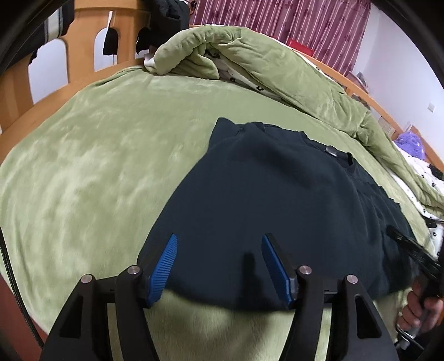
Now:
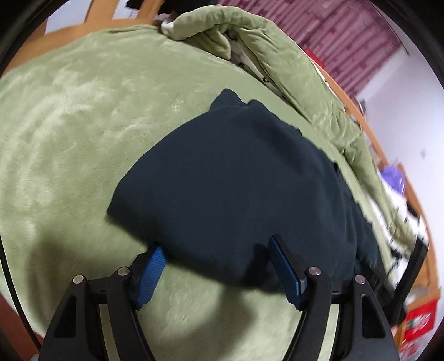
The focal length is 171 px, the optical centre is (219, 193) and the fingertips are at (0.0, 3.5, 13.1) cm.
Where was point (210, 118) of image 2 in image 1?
[210, 159]
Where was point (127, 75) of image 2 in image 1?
[123, 132]
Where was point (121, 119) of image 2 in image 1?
[128, 182]
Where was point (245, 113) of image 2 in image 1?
[242, 143]
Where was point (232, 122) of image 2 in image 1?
[231, 157]
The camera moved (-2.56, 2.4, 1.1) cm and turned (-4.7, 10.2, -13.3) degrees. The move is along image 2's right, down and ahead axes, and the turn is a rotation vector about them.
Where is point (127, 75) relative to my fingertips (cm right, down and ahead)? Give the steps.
Same point in image 1: (123, 132)
Lens distortion: too large to triangulate
Estimated depth ~ 18.3 cm
Right of the camera ~ -13.9 cm
Down from the camera ~ -17.7 cm
Offset = (right, down, depth) - fingertips = (-13.9, -17.7, 18.3) - (0.0, 3.5, 13.1) = (-13.9, -21.2, 5.2) cm
Would the fingertips close on that exact spot? no
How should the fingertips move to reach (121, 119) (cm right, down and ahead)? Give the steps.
Same point in image 1: (128, 182)
Lens distortion: too large to triangulate
Estimated depth ~ 14.0 cm
Right of the camera ~ -9.9 cm
Down from the camera ~ -7.4 cm
Offset = (right, down, depth) - fingertips = (-9.9, -7.4, 14.0) - (0.0, 3.5, 13.1) = (-9.9, -10.9, 0.9) cm
Would the fingertips close on that exact spot? no
